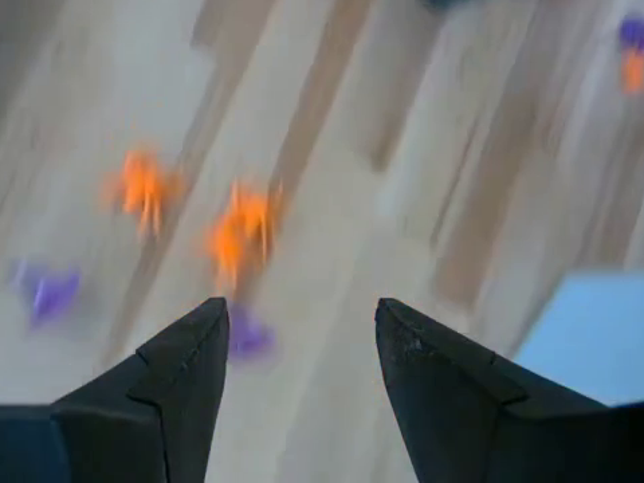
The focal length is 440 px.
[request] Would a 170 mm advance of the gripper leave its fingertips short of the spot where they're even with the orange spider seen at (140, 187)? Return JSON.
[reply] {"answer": false}
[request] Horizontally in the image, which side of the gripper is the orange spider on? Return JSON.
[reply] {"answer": "left"}
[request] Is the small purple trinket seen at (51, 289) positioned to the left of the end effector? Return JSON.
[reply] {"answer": true}
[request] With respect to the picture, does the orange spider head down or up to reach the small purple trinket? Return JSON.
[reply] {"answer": "down"}
